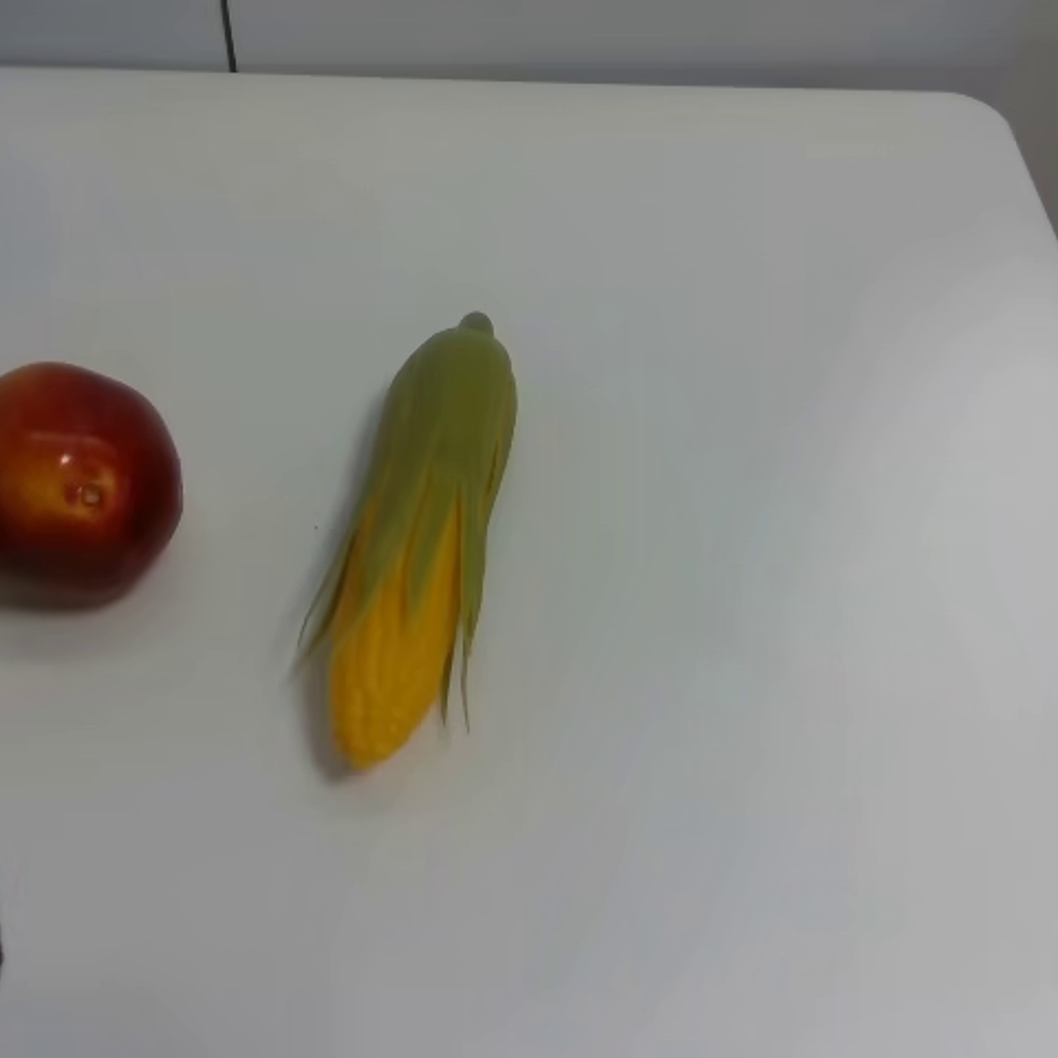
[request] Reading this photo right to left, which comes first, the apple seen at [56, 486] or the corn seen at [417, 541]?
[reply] the corn
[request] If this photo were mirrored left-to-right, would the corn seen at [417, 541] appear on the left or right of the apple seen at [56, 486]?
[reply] left
